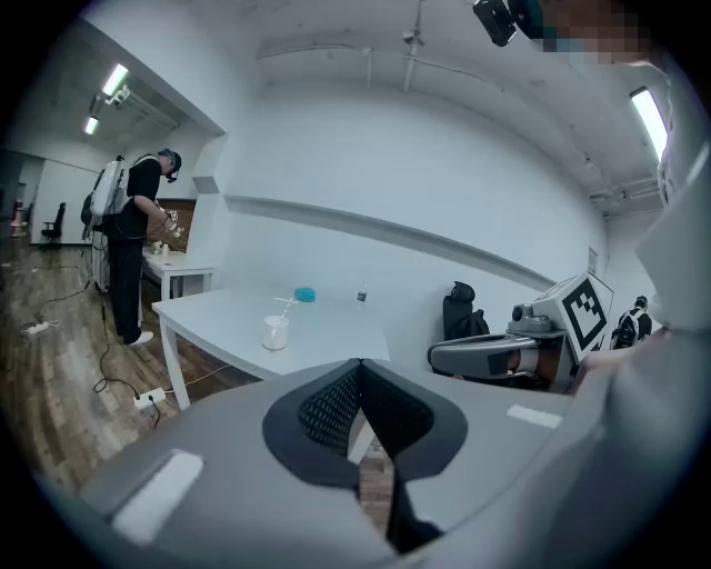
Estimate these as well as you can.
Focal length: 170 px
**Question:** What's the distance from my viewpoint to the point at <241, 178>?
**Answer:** 1.33 m

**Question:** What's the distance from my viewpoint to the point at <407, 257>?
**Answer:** 1.44 m

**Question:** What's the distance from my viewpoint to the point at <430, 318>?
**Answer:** 1.48 m

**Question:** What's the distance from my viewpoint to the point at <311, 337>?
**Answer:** 0.66 m

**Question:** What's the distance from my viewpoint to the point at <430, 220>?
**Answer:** 1.26 m

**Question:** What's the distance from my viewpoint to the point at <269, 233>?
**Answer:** 1.51 m

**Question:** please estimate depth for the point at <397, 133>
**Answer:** 1.19 m

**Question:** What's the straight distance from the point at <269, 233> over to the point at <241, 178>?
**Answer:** 0.67 m

